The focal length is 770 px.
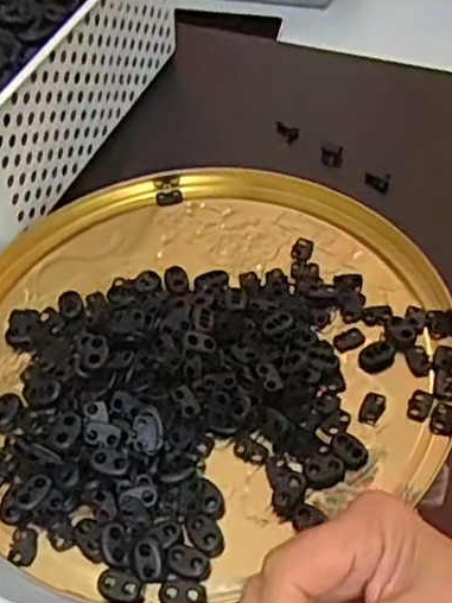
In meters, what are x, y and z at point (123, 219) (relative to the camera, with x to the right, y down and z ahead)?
(-0.068, -0.055, 0.529)

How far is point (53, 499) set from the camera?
388mm

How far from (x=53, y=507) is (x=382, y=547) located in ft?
0.606

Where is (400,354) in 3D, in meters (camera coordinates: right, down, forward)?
(0.100, 0.031, 0.434)

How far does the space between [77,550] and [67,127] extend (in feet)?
0.945

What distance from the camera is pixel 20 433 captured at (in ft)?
1.364

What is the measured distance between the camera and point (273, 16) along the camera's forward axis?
0.940 m

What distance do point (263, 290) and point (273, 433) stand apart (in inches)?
3.83

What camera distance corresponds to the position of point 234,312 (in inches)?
17.75

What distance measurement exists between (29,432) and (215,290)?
0.136 metres

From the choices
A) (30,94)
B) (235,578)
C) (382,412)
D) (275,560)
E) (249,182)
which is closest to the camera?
(275,560)

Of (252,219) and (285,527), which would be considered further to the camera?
(252,219)

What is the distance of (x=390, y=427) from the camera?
1.340 feet

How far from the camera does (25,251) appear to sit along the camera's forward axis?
1.666 feet

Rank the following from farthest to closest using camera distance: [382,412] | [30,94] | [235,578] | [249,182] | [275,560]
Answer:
[249,182] → [30,94] → [382,412] → [235,578] → [275,560]

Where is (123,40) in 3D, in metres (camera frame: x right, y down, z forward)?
(-0.073, -0.188, 0.577)

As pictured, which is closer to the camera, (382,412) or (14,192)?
(382,412)

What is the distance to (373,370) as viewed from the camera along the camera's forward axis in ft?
1.414

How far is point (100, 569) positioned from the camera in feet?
1.206

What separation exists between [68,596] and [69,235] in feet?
0.795

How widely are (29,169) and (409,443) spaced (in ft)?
0.955

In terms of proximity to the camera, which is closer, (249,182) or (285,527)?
(285,527)

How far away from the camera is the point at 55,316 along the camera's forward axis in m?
0.473
